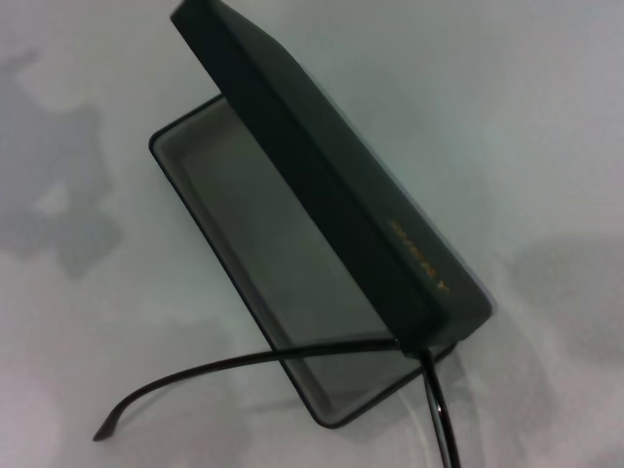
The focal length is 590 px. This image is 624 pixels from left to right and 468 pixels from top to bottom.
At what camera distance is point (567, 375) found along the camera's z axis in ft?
0.795

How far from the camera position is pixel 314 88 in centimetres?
28.1

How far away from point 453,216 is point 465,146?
3.6 centimetres

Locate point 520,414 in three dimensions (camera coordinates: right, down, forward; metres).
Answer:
(0.081, 0.072, 0.240)

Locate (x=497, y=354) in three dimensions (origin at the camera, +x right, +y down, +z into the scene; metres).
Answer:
(0.074, 0.049, 0.246)

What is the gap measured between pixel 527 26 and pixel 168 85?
18.3 centimetres

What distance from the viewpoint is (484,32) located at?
0.299 metres

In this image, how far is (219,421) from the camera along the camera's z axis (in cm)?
24.9

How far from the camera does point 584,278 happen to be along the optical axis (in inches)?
9.97

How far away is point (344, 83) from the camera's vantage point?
0.292 m

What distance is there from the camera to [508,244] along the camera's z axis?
26.1 cm

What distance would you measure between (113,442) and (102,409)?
0.59 inches

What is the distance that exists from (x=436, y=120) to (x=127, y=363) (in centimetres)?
18.0

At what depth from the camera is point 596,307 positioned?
249 mm

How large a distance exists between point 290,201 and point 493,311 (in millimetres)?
103

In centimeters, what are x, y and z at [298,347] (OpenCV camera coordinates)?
(-0.9, 4.9, 25.7)

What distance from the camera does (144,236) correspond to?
0.904 ft

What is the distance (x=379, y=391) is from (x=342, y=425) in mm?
21
